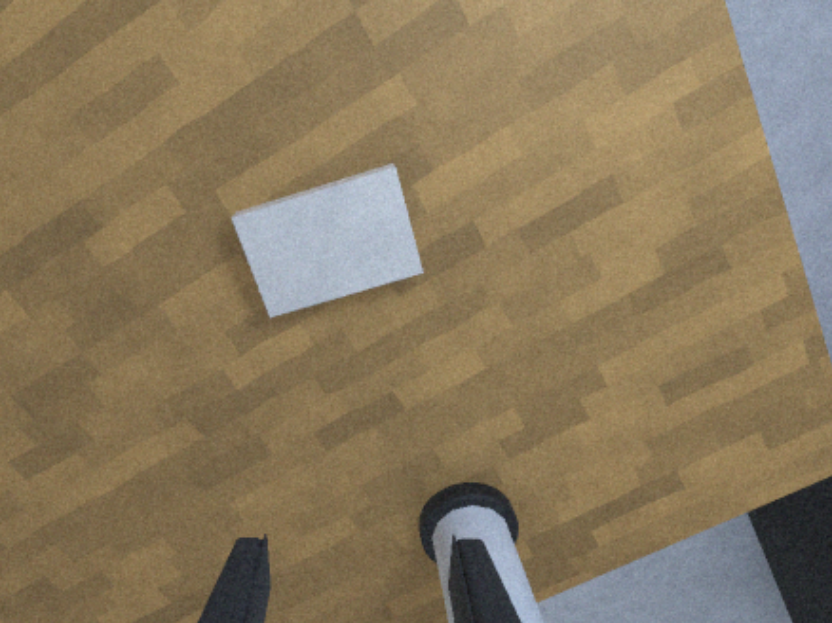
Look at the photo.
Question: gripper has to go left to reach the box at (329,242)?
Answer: Yes.

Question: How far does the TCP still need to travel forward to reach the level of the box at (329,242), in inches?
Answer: 11.4 inches.

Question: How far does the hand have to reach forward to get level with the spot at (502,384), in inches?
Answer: 12.5 inches.

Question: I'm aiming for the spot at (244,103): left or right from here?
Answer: Left.

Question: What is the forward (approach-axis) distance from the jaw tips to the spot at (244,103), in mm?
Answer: 309 millimeters.

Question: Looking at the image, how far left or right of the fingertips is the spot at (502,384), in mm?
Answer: 120 millimeters right.

